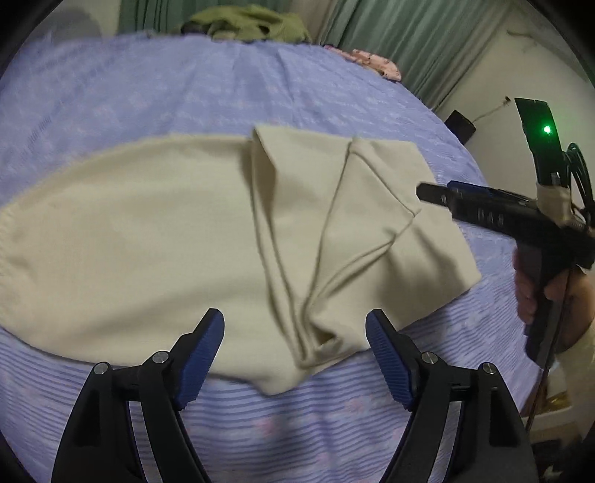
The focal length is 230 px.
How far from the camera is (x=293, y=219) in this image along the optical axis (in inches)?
8.61

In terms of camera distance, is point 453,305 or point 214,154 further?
point 453,305

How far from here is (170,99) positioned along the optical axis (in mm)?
259

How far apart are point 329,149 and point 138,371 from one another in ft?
0.91

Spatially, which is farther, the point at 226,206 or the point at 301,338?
the point at 226,206

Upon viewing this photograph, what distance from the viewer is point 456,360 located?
21.2cm

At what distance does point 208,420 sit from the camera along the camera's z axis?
0.13 metres

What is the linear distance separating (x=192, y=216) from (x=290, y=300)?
0.12 meters

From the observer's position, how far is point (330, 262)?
0.21 m

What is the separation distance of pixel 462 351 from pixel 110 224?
43.1 cm

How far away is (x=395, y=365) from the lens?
75 mm

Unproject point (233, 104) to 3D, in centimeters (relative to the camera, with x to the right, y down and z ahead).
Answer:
(-9.6, -23.0, 29.1)

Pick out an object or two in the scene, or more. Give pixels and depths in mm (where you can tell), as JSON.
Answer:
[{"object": "pink floral cloth", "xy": [372, 62], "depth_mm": 848}, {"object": "dark box", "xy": [459, 124], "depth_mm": 1637}, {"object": "bunched cuffs", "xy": [316, 341], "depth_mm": 170}, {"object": "lilac striped bedsheet", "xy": [260, 93], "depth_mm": 324}, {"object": "olive garment", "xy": [245, 22]}]

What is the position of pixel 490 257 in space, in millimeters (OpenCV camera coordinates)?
(421, 13, 354)

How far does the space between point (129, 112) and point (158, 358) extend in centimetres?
36.4

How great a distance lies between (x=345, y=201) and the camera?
24.1 centimetres

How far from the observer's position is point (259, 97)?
1.039ft

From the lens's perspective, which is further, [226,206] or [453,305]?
[453,305]
